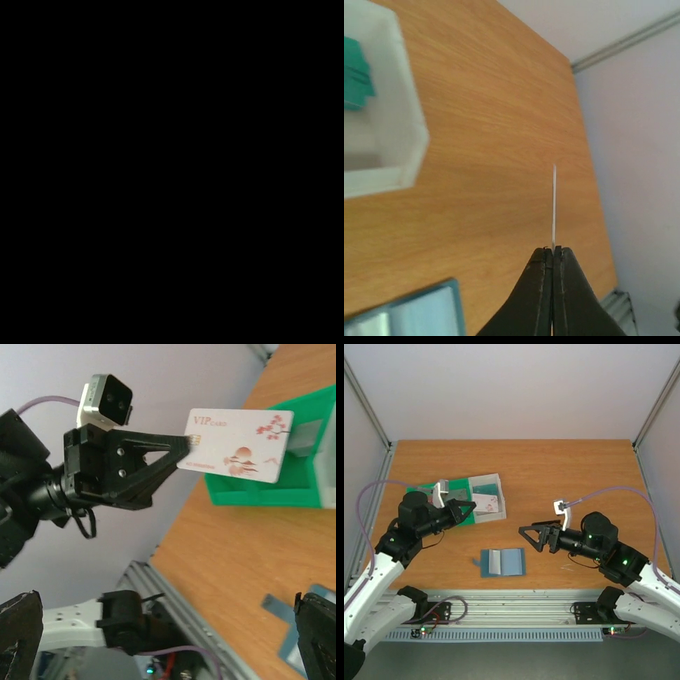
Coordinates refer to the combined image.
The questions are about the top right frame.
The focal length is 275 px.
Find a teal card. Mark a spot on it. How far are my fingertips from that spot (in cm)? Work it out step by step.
Where the fingertips would meet: pixel (553, 263), depth ≈ 9.5 cm
Teal card: pixel (347, 74), depth ≈ 27.4 cm
Ahead = object depth - fingertip depth = 27.4 - 9.5 = 17.9 cm
Right of the fingertips ≈ -20.6 cm
Down from the fingertips ≈ -12.6 cm
Total distance = √(ahead² + right² + down²) = √(17.9² + (-20.6)² + (-12.6)²) = 30.1 cm
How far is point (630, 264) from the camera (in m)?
0.778
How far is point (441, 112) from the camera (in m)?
0.401
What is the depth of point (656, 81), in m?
0.781
